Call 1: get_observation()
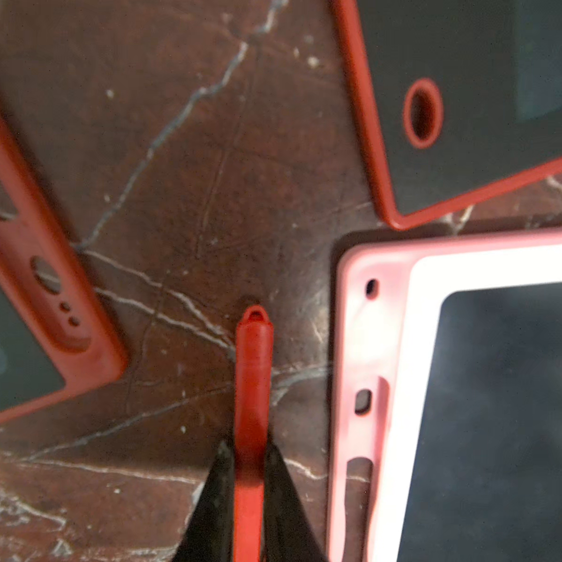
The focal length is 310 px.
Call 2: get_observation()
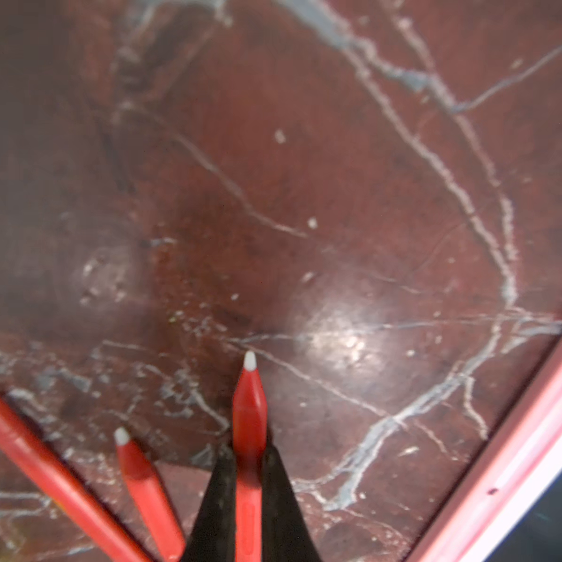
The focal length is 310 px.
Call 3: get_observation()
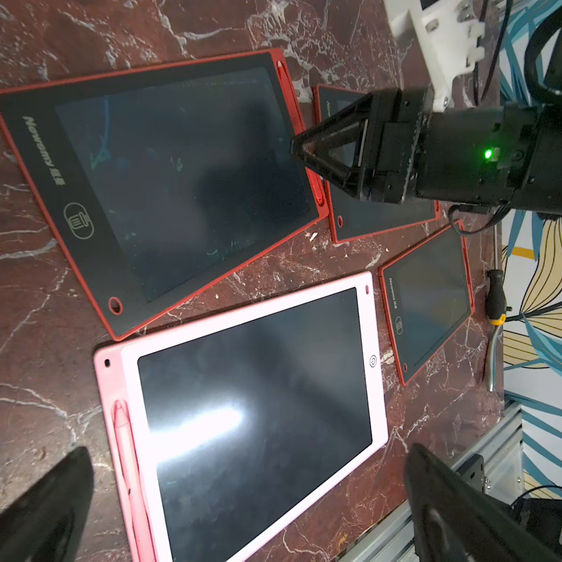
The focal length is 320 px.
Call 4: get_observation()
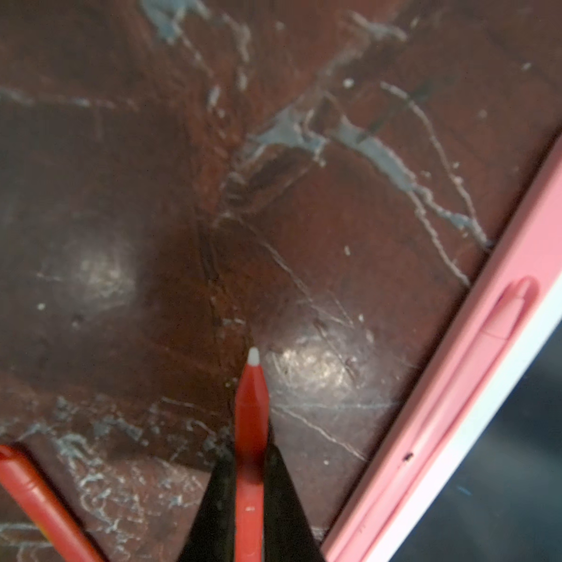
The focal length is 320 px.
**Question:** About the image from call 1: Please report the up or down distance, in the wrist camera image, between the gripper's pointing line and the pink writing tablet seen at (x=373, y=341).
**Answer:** Up: 40 millimetres.

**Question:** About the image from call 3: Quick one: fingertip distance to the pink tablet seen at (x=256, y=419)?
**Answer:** 175 millimetres.

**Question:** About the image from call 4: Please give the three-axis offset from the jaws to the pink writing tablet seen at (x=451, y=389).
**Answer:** Right: 56 millimetres / up: 24 millimetres / forward: 2 millimetres.

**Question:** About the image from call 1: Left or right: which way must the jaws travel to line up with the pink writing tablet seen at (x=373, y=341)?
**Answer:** Right.

